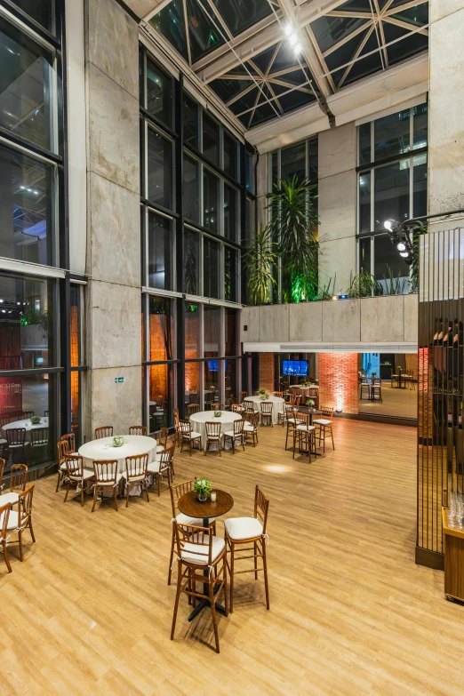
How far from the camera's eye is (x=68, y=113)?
6445mm

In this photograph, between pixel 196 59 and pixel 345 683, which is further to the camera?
pixel 196 59

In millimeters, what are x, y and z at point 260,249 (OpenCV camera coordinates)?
(981, -3352, 11383)

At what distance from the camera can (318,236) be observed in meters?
11.6

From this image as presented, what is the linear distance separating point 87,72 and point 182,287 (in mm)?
4852

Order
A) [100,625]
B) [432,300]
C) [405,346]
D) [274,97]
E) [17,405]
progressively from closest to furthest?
1. [100,625]
2. [432,300]
3. [17,405]
4. [405,346]
5. [274,97]

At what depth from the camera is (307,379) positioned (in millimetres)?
12070

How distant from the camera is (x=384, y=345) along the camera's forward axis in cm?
901

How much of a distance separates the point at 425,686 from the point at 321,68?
1263 cm

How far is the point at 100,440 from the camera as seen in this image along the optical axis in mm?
6262

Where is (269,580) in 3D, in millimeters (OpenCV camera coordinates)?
(398, 2452, 3527)

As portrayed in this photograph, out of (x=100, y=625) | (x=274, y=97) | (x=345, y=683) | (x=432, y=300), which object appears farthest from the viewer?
(x=274, y=97)

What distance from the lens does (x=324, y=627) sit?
9.62 ft

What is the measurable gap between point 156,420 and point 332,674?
269 inches

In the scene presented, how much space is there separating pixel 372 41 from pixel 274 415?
1075 centimetres

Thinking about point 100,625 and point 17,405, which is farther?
point 17,405

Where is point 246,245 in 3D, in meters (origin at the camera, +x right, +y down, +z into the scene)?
(0.55, -3.85, 12.61)

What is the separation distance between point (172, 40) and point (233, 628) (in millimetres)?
12045

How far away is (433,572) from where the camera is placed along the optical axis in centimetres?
367

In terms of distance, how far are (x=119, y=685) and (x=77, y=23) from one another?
32.6 ft

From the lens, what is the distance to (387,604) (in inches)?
126

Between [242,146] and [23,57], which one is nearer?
[23,57]

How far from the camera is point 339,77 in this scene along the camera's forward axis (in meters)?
10.3
